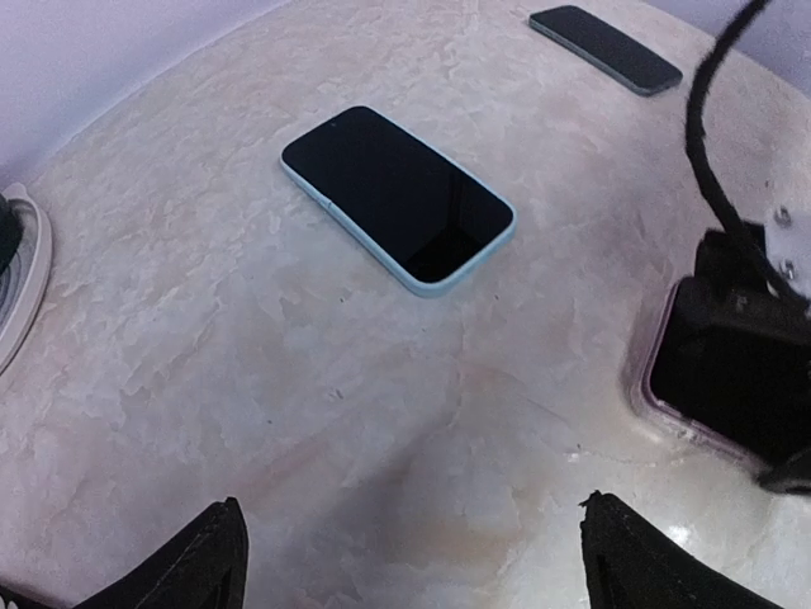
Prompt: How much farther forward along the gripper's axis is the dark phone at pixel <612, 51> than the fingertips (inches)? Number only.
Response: 13.0

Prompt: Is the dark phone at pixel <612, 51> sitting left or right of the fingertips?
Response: right

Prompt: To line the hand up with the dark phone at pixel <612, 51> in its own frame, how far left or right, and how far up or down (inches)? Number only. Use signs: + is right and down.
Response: [7.3, -5.8]

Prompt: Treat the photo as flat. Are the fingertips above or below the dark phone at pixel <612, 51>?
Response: below

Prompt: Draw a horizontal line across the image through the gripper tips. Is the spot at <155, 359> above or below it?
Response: above

